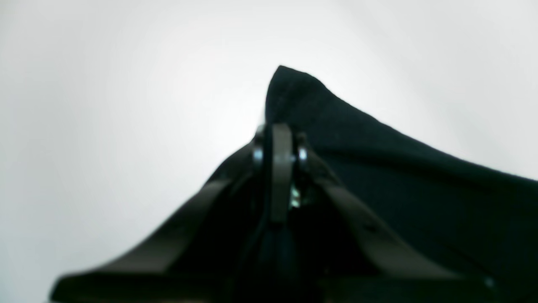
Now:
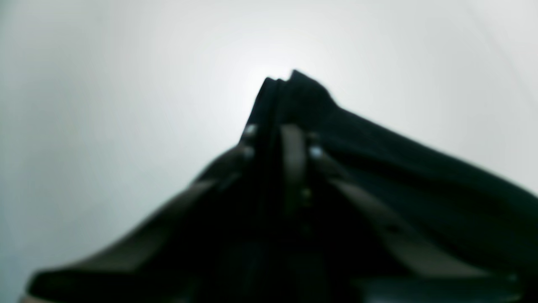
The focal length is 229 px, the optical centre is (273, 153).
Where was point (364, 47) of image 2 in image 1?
out of view
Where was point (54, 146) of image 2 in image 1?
out of view
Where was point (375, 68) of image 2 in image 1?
out of view
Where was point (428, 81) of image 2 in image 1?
out of view
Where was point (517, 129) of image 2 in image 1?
out of view
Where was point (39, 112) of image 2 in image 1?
out of view
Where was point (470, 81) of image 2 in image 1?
out of view
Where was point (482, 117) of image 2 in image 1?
out of view
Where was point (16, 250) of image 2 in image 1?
out of view
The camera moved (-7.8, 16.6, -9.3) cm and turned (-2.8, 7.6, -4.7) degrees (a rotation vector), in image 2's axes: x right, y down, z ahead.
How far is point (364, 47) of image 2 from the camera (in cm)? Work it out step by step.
Same point in image 1: out of view, so can't triangulate
Depth ≈ 18.7 cm
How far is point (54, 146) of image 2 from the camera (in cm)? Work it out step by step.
Same point in image 1: out of view, so can't triangulate
Depth ≈ 13.4 cm
